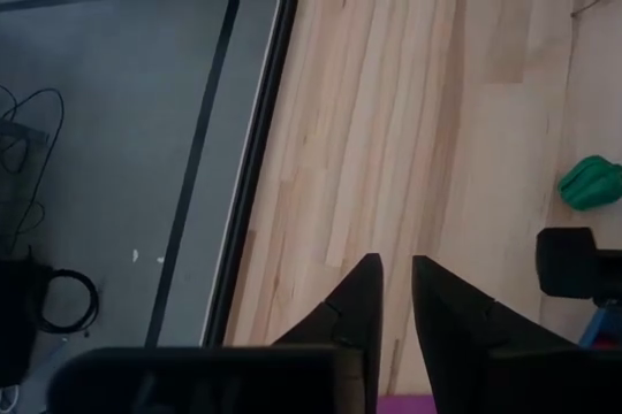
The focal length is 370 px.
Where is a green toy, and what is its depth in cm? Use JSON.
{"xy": [591, 188], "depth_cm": 35.9}
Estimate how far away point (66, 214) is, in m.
2.031
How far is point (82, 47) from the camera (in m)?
2.301
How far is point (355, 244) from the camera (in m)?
0.473
